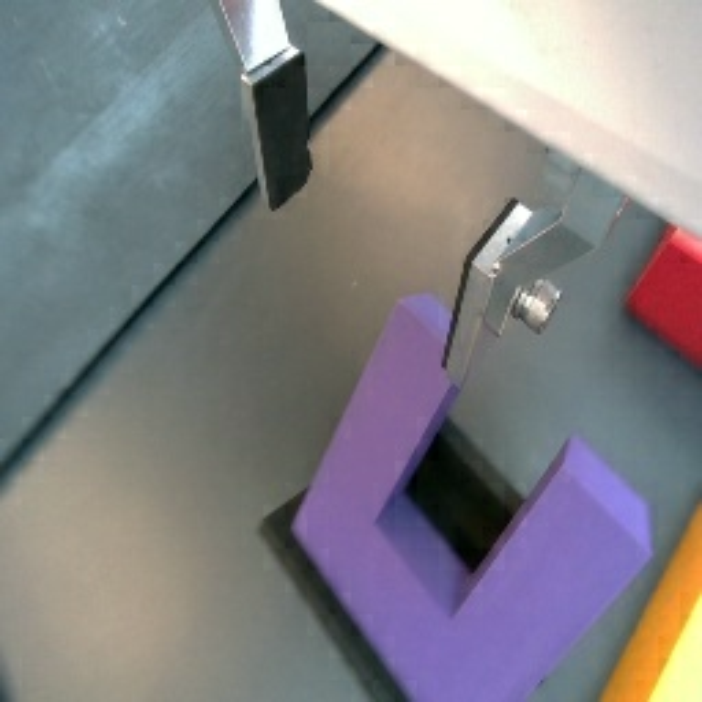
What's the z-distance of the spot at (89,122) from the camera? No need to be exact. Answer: 258 millimetres
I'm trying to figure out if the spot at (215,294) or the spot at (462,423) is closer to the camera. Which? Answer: the spot at (462,423)
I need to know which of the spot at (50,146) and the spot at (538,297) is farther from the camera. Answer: the spot at (50,146)
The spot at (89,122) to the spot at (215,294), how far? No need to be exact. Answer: 107 millimetres
